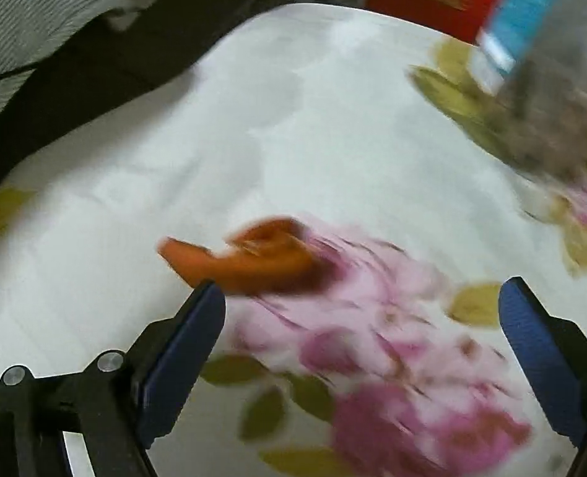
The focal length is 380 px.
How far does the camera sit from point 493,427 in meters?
0.141

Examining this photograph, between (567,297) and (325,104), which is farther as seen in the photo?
(325,104)

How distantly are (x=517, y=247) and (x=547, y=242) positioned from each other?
23mm

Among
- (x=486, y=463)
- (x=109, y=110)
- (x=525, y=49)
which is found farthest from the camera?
(x=109, y=110)

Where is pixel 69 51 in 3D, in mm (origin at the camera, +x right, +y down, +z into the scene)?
(-180, -131, 230)

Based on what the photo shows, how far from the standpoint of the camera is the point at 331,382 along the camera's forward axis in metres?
0.152

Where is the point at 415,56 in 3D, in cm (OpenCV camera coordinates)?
(8.6, -13.1, 24.3)

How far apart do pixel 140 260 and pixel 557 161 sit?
25.2cm

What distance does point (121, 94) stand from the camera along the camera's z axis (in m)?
0.254

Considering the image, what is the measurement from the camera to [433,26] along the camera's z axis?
62.5cm

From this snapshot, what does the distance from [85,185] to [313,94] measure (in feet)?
0.493

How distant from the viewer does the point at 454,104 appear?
223 millimetres

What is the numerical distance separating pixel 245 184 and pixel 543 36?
0.177m

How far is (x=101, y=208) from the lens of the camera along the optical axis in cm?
18.9

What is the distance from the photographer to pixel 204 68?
25.1cm

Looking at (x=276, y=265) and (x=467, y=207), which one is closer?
(x=276, y=265)

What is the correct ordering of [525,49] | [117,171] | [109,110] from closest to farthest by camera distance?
1. [525,49]
2. [117,171]
3. [109,110]

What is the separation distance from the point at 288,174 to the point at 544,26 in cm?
15.9

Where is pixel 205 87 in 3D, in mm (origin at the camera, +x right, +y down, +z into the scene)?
(-62, -98, 237)

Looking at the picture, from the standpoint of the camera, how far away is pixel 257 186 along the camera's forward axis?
195 millimetres

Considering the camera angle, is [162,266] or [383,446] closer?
[383,446]

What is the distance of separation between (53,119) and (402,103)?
0.791ft

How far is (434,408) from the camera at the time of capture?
147 millimetres
